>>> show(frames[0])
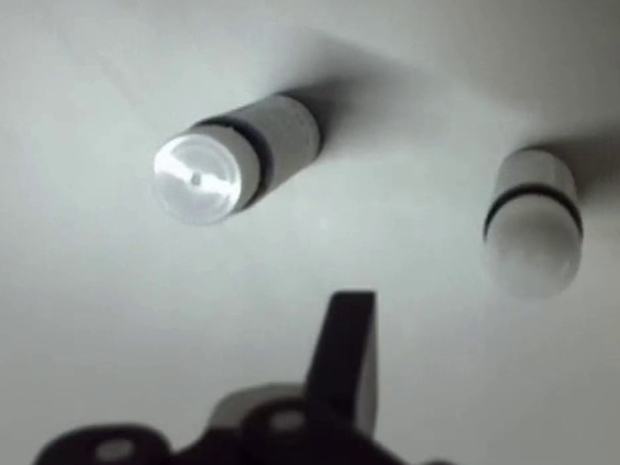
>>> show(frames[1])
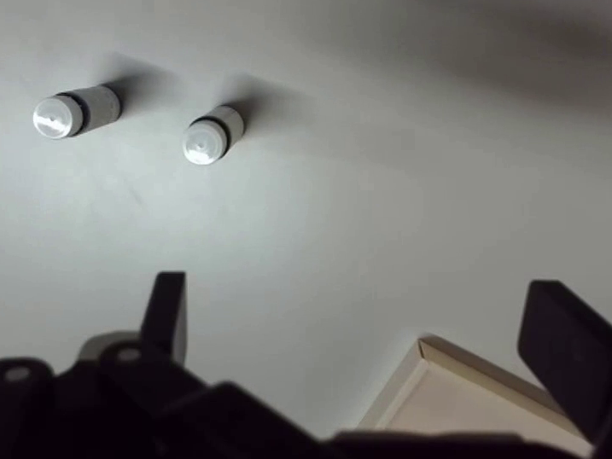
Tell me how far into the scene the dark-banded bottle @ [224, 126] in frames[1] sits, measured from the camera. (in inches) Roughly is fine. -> 13
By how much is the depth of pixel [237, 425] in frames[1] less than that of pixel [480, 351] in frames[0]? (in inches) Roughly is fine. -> 8
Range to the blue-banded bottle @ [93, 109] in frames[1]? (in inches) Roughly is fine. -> 13
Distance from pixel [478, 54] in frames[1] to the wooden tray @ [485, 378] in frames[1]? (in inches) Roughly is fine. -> 8
